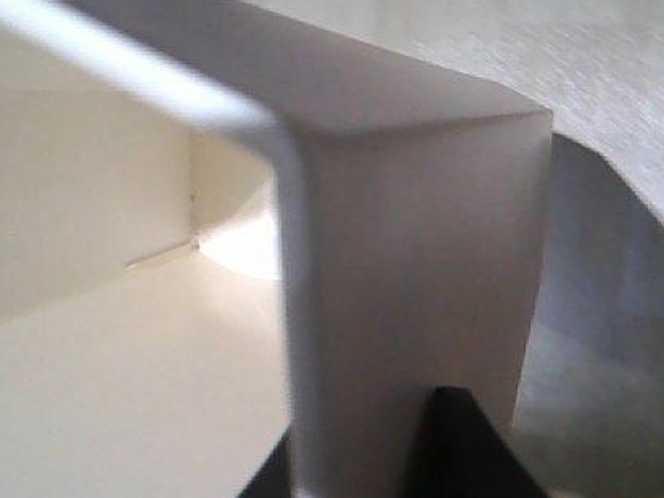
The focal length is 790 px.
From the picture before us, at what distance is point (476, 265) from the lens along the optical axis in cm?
19.6

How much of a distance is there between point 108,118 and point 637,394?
1.552ft

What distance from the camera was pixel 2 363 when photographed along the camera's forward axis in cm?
39.1

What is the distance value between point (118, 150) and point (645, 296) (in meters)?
0.435

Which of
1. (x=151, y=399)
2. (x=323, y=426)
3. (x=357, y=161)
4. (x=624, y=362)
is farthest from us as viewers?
(x=624, y=362)

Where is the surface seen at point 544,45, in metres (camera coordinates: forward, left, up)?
(0.676, -0.183, 0.175)

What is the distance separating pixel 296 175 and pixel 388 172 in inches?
1.47

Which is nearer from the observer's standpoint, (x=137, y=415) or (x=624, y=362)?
(x=137, y=415)

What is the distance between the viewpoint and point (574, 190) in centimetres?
67.4

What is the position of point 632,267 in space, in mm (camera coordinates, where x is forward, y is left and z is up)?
(660, -255, -16)

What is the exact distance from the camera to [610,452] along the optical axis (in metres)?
0.671

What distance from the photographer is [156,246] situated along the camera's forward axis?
22.04 inches

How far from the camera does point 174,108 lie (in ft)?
0.330

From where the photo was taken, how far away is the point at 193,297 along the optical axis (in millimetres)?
538

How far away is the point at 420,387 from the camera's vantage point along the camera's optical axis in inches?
5.94

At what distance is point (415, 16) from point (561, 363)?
1.099 ft

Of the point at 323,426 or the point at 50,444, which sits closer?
the point at 323,426

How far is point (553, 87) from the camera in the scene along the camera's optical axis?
0.681m

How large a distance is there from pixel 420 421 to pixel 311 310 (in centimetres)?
6.4

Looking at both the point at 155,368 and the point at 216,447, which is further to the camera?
the point at 155,368

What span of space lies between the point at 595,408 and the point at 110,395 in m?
0.441

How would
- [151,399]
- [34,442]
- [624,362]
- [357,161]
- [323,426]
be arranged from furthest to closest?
[624,362], [151,399], [34,442], [357,161], [323,426]

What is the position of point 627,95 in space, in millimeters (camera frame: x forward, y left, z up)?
(646, -244, 127)
